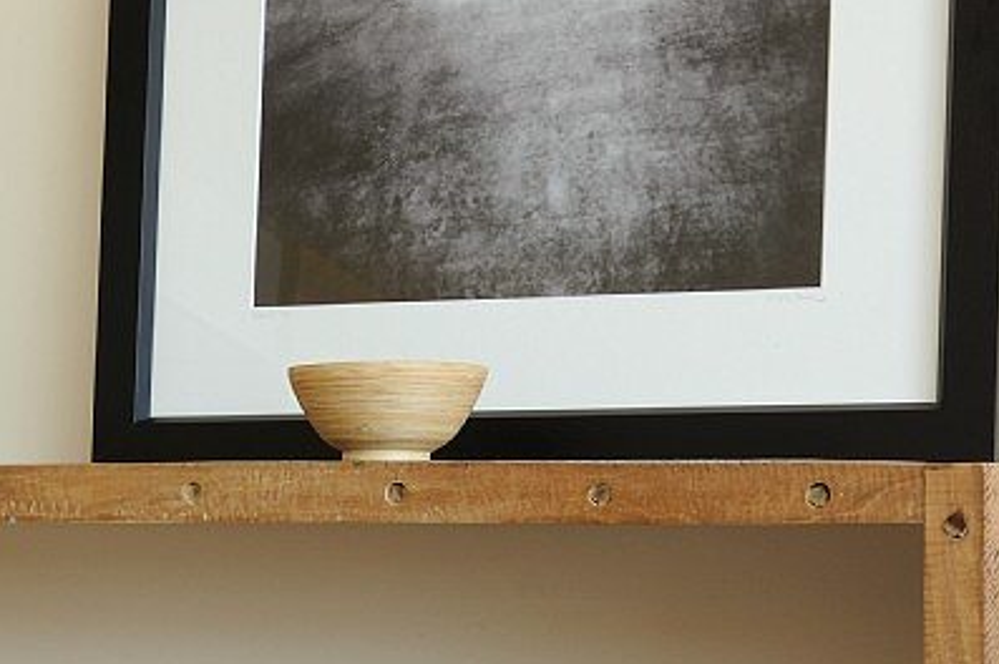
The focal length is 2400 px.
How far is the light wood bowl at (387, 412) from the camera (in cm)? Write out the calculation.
Edges: (289, 386), (485, 386)
Physical span ≈ 14.1 cm
Apparent span = 485 - 289 = 196 px
Distance from the camera = focal length × physical span / apparent span = 2400 × 14.1 / 196 = 172.7 cm
